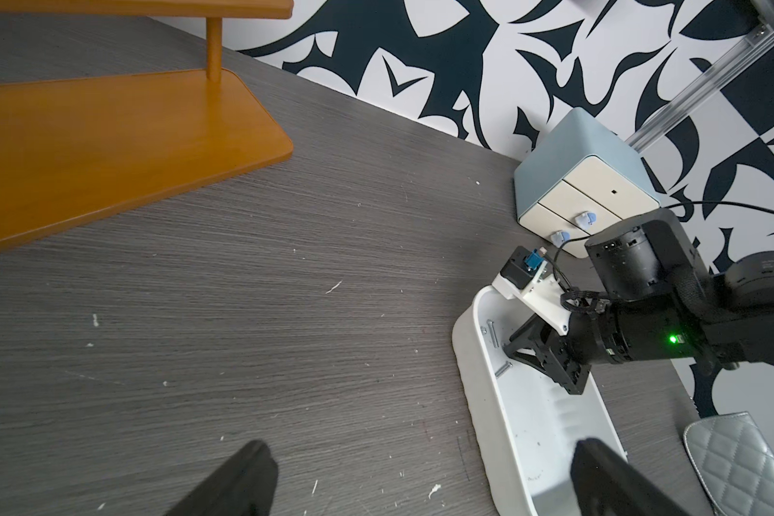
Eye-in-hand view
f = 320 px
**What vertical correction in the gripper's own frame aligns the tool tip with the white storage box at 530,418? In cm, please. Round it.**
24 centimetres down.

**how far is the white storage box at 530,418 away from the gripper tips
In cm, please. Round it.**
Roughly 35 centimetres.

